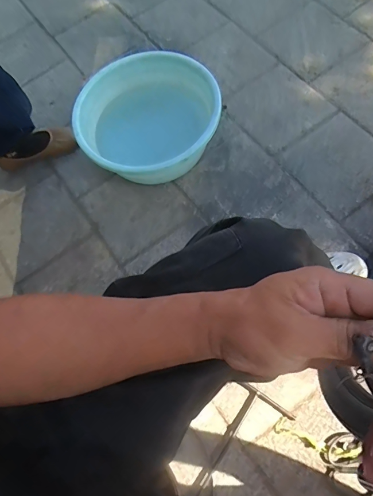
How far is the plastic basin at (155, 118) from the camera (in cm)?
90.7
